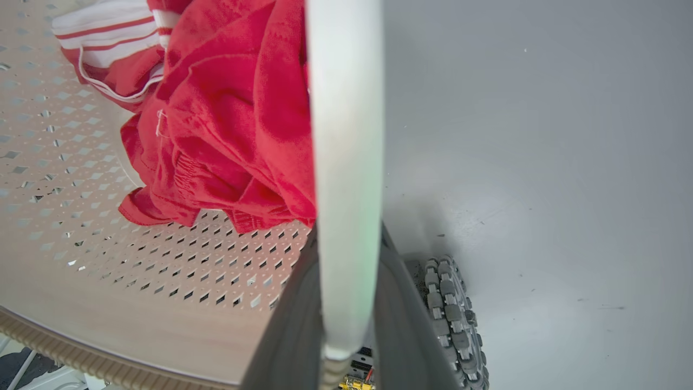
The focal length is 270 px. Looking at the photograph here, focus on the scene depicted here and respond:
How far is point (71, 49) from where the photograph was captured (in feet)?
0.720

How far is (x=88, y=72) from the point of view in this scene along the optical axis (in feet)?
0.760

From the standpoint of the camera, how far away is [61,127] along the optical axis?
0.234 metres

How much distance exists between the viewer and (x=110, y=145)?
0.854 ft

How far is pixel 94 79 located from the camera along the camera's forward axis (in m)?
0.232
